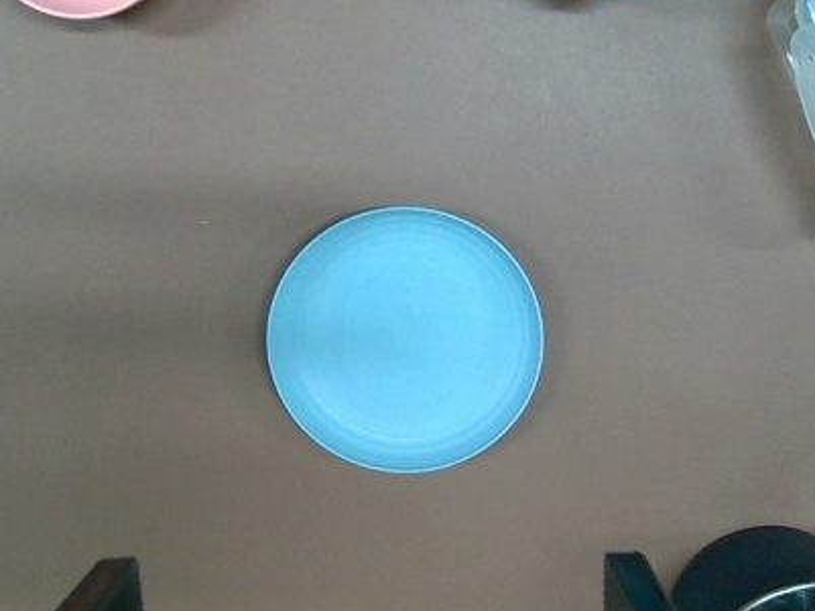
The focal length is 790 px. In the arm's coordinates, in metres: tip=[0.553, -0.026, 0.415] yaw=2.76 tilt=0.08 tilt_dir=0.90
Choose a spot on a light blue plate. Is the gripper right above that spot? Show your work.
Light blue plate: pixel (405, 340)
Where the gripper would land: (420, 250)
Error right in the picture ≈ -0.013 m
Error up in the picture ≈ -0.068 m
Picture right, in the arm's axes = (cos(yaw), sin(yaw)) = (cos(2.76), sin(2.76)) = (-0.928, 0.372)
Picture up, in the arm's axes = (-sin(yaw), cos(yaw)) = (-0.372, -0.928)
Move = error right * picture right + error up * picture up = -0.013 * (-0.928, 0.372) + (-0.068) * (-0.372, -0.928) = (0.037, 0.058) m
New position = tip + move = (0.553, -0.026) + (0.037, 0.058) = (0.590, 0.032) m
Distance to move = sqrt(0.037^2 + 0.058^2) = 0.069 m
Lined up (within 0.02 m)? 0.069 >= 0.02, so no
